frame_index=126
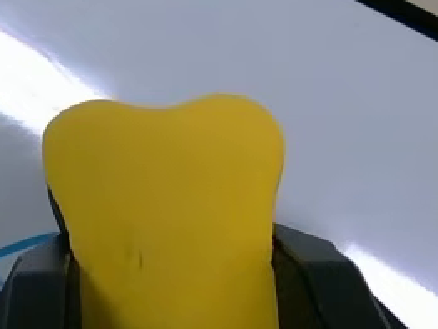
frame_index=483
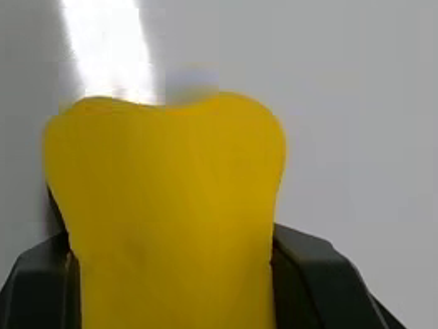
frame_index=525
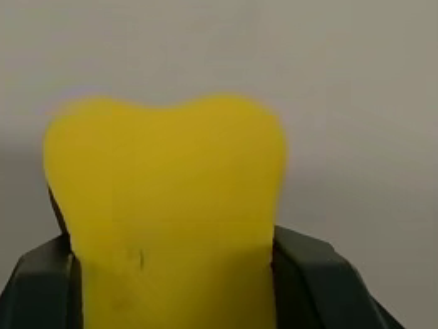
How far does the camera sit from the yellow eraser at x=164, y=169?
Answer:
It's about 4 in away.
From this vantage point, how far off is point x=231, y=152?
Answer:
Looks like 4 in.
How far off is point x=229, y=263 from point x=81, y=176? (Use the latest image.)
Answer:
Around 1 in.
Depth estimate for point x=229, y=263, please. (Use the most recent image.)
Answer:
4 in from the camera.
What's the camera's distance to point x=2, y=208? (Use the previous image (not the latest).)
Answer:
Roughly 4 in.
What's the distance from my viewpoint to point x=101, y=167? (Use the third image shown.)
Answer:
It's roughly 4 in from the lens.
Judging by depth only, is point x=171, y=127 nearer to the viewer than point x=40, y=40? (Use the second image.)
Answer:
Yes.
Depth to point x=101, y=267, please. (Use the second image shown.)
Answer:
Estimated at 3 in.
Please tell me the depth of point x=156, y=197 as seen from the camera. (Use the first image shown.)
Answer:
Around 4 in.
